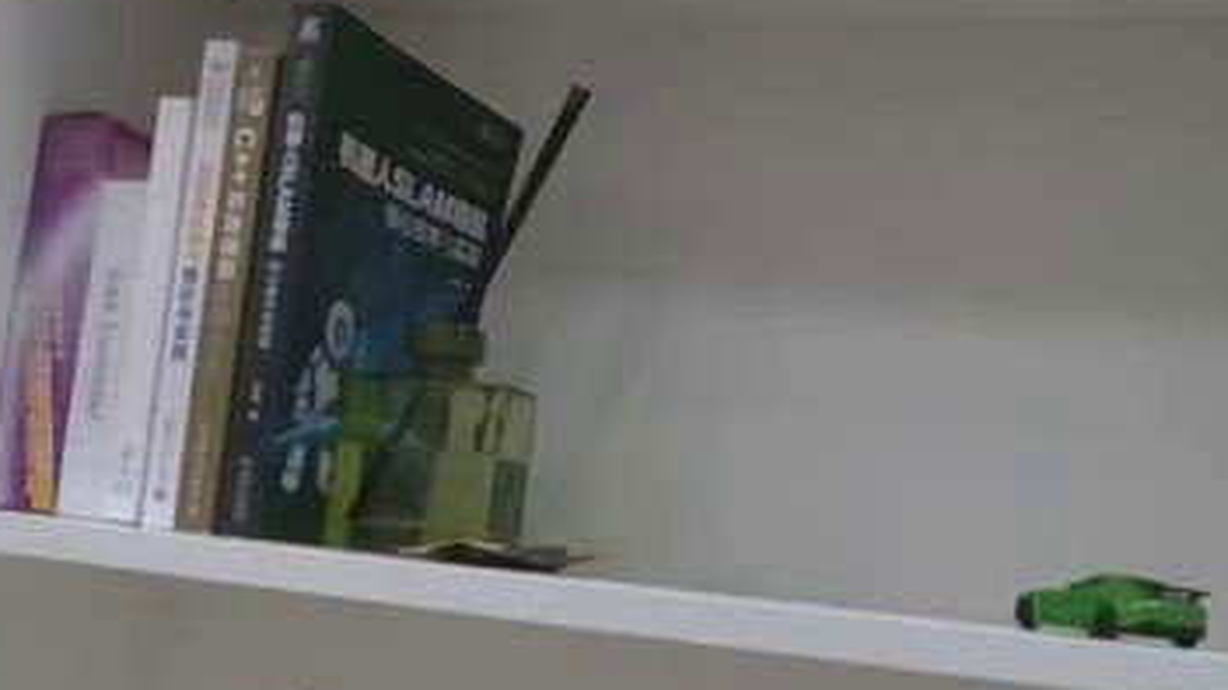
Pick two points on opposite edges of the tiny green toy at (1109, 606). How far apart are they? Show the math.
True size: about 7.2 cm
Edges: (1020, 599), (1205, 615)
Size in the image = sqrt((1205 - 1020)^2 + (615 - 599)^2) = 186 px
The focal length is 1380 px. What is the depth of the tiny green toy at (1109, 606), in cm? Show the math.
Distance = focal length * true size / size in the image = 1380 * 7.2 / 186 = 53.4 cm
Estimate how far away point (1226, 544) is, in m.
0.686
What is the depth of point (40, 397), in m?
0.684
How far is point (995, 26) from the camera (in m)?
0.752
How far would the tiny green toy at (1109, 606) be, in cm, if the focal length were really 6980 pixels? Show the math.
Distance = focal length * true size / size in the image = 6980 * 7.2 / 186 = 270.2 cm
